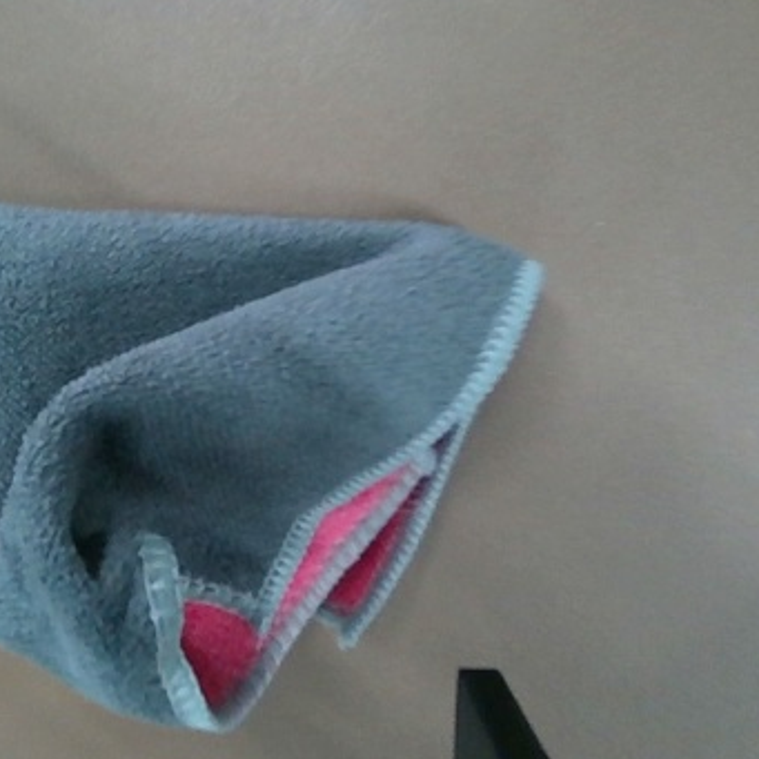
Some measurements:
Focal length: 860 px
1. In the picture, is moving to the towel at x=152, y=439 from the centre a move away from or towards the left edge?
towards
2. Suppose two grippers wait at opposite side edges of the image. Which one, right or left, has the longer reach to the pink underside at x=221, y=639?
right
